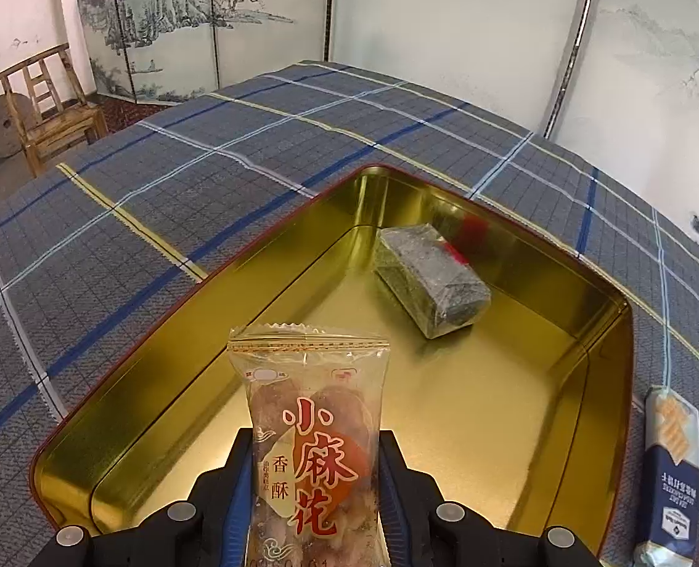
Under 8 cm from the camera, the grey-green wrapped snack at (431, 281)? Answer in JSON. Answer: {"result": false}
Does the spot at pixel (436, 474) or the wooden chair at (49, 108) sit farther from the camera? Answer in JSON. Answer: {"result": "wooden chair at (49, 108)"}
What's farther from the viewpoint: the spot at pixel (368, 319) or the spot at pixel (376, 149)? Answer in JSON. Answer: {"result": "spot at pixel (376, 149)"}
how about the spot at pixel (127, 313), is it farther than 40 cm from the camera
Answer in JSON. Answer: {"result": false}
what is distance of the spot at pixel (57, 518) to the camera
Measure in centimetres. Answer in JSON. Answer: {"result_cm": 7.5}
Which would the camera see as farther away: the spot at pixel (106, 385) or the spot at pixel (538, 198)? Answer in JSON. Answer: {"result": "spot at pixel (538, 198)"}
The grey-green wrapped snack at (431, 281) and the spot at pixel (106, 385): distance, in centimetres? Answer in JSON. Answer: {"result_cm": 15.2}
